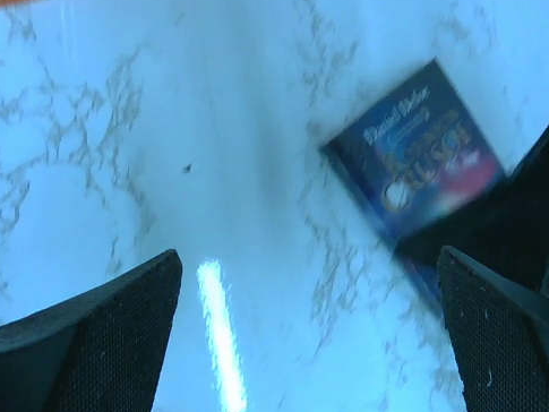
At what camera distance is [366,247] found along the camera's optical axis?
1.201 ft

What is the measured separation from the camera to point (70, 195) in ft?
0.959

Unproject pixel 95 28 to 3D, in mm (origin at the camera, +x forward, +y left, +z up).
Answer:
(308, 121, 120)

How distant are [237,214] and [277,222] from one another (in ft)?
0.107

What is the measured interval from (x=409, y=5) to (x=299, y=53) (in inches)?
5.37

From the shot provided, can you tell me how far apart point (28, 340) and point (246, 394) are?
263mm

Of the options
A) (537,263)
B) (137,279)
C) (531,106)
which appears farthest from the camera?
(531,106)

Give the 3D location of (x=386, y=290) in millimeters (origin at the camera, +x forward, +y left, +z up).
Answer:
(369, -95, -71)

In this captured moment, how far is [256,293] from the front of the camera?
329 millimetres

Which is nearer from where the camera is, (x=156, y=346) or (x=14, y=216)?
(x=156, y=346)

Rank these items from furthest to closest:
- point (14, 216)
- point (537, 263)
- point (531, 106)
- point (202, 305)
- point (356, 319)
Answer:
1. point (531, 106)
2. point (356, 319)
3. point (202, 305)
4. point (14, 216)
5. point (537, 263)

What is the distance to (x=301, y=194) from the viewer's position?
350 mm

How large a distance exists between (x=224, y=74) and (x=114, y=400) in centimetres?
27.4

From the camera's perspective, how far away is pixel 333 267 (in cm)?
35.3

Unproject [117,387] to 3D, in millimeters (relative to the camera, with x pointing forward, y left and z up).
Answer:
(105, 36, -42)

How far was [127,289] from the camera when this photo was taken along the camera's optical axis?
0.112 metres

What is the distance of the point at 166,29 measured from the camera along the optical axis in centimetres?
32.5

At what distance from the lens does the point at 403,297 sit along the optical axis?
0.374m

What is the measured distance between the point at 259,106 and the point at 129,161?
10.5 centimetres

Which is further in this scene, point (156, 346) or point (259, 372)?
point (259, 372)

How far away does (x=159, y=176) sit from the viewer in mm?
313

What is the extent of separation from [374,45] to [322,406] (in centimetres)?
30.8

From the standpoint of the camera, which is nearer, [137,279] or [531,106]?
[137,279]
